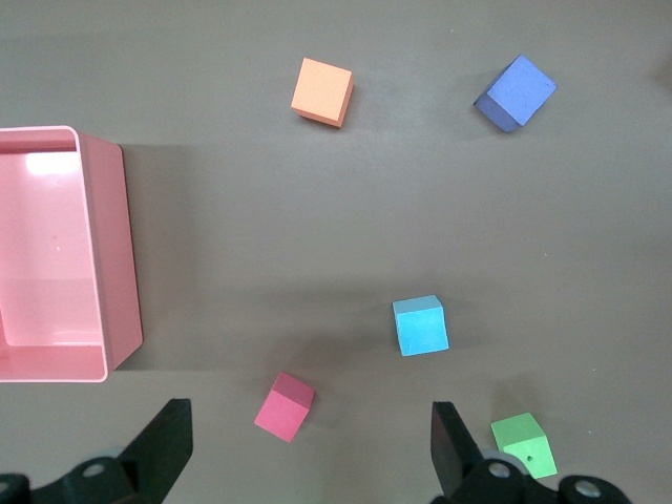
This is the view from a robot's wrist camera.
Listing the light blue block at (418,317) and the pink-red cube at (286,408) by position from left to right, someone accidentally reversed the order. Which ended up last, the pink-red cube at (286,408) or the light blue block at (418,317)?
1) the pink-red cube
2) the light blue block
1)
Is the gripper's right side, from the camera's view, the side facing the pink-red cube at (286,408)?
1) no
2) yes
1)
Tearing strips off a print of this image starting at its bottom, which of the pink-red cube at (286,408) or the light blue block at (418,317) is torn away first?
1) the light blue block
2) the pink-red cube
2)
